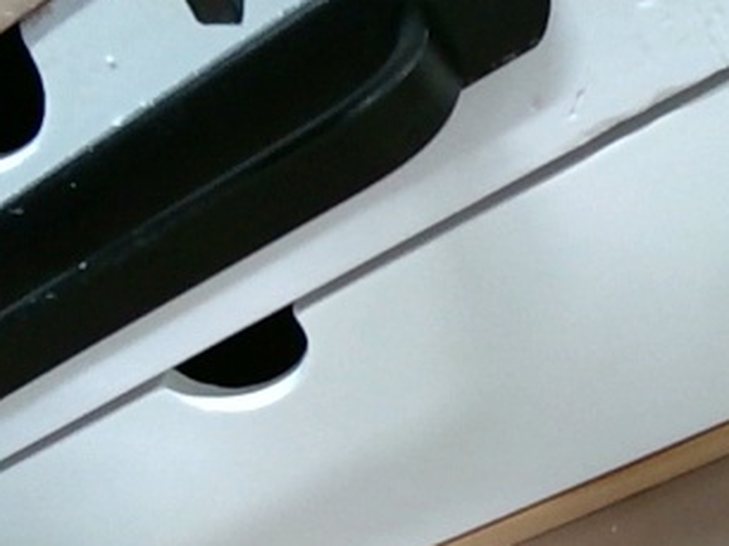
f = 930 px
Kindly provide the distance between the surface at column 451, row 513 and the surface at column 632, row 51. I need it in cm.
15.3
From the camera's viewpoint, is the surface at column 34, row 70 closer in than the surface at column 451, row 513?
yes
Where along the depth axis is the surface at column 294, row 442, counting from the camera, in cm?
26.0
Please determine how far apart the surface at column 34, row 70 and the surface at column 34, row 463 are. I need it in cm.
11.4
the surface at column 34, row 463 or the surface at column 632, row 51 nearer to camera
surface at column 632, row 51
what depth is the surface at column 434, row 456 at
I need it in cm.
26.5
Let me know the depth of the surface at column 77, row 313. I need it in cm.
20.4
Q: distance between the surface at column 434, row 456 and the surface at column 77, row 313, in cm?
11.1
